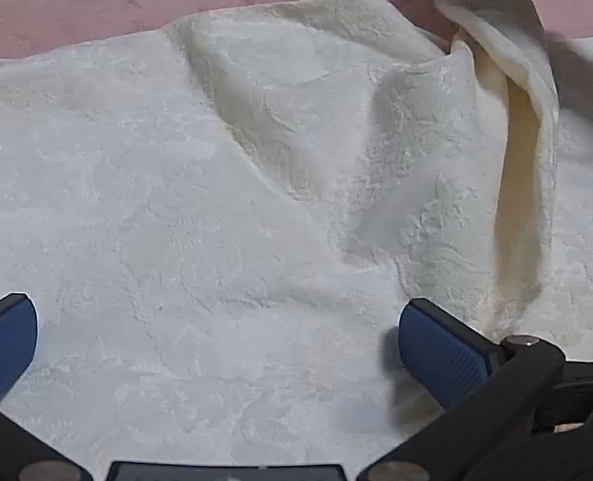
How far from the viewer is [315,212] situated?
178 mm

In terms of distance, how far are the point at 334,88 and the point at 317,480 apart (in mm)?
173

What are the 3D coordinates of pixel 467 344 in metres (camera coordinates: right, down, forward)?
(0.035, 0.021, 0.115)

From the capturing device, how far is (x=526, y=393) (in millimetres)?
84

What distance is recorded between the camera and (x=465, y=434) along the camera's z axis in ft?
0.25

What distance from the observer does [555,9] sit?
1.263ft

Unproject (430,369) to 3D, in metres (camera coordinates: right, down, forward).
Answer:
(0.030, 0.029, 0.130)

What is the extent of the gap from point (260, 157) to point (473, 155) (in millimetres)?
70

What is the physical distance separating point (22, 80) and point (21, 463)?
0.559 ft

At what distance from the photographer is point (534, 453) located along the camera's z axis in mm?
69

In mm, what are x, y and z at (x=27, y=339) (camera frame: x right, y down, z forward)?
(-63, 25, 129)

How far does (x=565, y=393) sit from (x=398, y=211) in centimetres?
9.2

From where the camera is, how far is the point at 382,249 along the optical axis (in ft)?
0.56

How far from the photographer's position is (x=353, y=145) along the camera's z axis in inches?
7.76

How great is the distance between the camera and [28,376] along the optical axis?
13.0cm

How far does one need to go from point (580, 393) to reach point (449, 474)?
0.118ft

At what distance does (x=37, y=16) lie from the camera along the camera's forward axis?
287 millimetres
